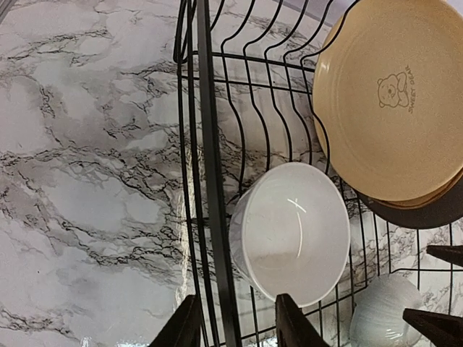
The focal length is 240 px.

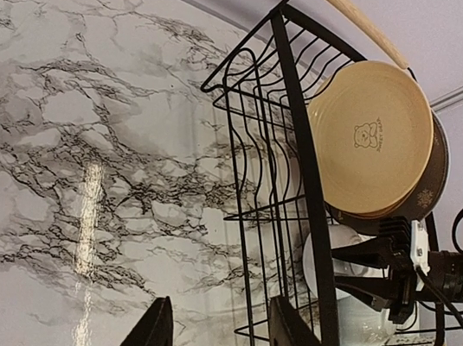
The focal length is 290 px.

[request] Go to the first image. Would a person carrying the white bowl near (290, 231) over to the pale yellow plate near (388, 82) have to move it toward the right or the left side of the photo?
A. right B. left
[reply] A
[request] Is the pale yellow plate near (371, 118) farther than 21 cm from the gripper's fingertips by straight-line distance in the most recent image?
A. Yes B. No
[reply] A
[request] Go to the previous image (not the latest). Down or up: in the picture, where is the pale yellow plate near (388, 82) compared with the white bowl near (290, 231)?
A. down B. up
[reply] B
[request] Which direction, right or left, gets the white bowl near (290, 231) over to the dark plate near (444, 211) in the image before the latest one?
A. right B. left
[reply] A
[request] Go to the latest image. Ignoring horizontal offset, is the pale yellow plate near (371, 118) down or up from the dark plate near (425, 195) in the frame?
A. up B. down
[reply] A
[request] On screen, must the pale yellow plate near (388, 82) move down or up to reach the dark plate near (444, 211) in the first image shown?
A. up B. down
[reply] B
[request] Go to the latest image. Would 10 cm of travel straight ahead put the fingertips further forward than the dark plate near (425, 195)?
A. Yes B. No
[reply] B
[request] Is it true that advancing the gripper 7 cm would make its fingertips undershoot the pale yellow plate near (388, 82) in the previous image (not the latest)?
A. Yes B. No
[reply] A
